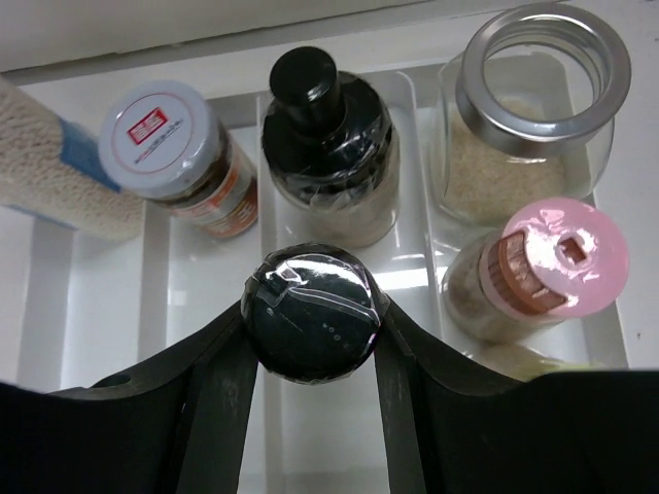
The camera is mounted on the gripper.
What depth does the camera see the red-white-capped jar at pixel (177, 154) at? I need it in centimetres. 19.8 centimetres
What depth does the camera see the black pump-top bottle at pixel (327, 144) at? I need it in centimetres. 16.4 centimetres
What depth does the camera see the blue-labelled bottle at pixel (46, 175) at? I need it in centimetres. 21.0 centimetres
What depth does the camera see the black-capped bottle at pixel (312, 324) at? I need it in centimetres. 12.0 centimetres
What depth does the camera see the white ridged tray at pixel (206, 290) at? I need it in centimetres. 27.9 centimetres
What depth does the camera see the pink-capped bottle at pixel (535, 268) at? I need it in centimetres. 14.7 centimetres
